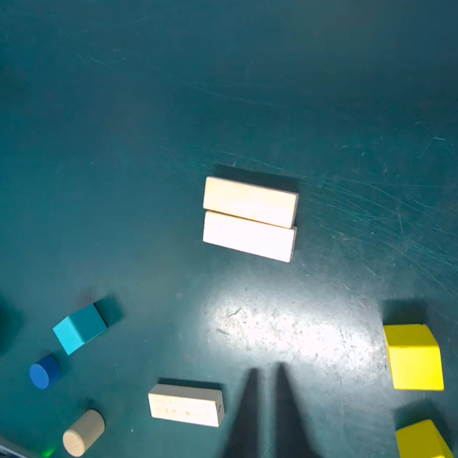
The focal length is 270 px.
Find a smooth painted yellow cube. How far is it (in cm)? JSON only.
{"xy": [413, 348], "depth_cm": 17.9}
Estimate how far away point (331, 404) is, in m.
0.233
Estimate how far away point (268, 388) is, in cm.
24.9
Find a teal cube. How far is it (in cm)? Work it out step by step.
Location: (82, 326)
Opposite edges: (70, 315), (88, 341)
Size in pixels = sqrt((88 - 70)**2 + (341 - 315)**2) = 32 px
True size ~ 3.0 cm
Depth = focal length * true size / size in pixels = 270 * 3.0 / 32 = 25.3 cm
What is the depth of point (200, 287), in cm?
25.5
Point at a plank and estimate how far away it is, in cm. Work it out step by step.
Location: (253, 202)
Opposite edges: (204, 193), (295, 211)
Size in pixels = sqrt((295 - 204)**2 + (211 - 193)**2) = 93 px
True size ~ 7.5 cm
Depth = focal length * true size / size in pixels = 270 * 7.5 / 93 = 21.8 cm
